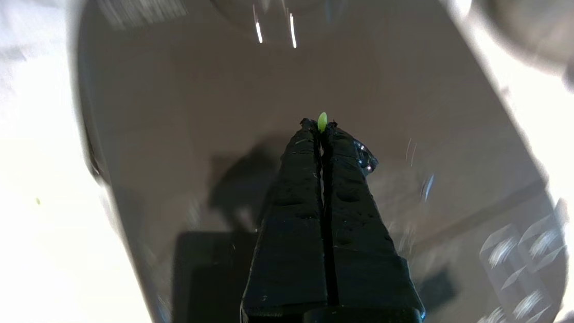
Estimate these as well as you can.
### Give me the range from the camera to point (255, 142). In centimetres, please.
23.1 cm.

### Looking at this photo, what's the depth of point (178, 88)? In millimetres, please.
239 mm.

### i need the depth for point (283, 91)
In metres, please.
0.250 m.

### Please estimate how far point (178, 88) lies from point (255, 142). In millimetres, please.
69 mm.

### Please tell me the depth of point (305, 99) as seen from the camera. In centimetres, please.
25.0 cm.

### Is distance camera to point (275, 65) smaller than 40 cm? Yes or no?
Yes.

